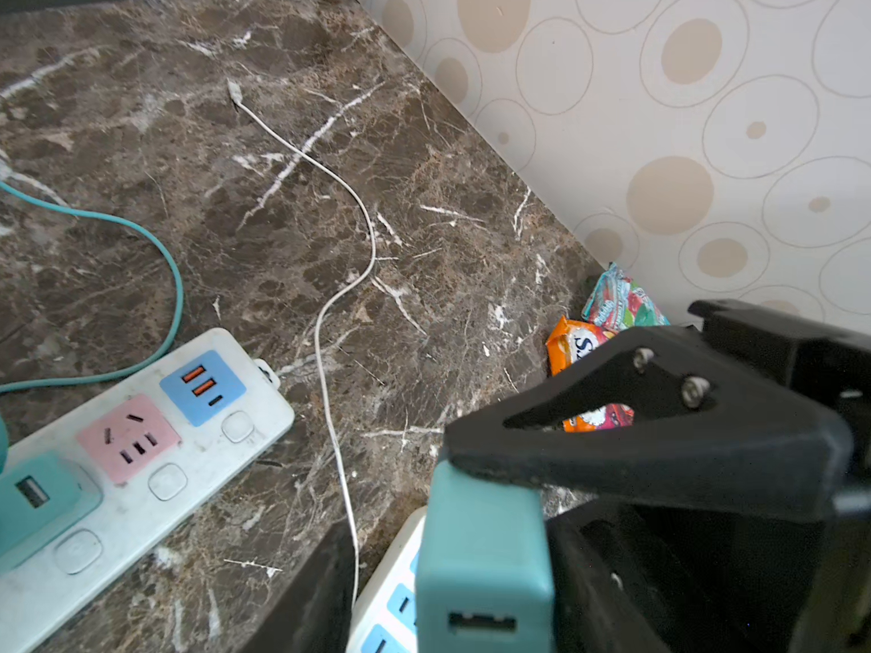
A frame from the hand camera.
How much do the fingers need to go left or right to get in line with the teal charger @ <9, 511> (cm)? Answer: It's 17.3 cm to the left.
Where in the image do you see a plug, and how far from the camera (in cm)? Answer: <483, 575>, 6.9 cm
